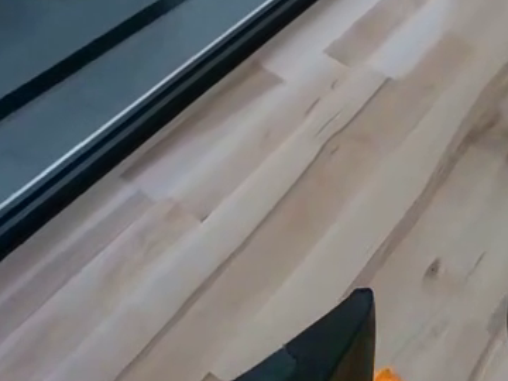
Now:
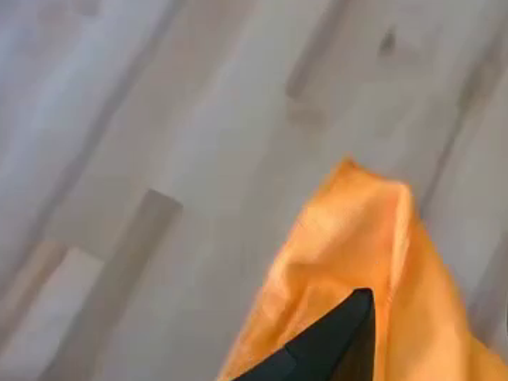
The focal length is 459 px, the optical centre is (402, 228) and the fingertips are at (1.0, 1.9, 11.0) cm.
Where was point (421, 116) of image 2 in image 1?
[455, 338]
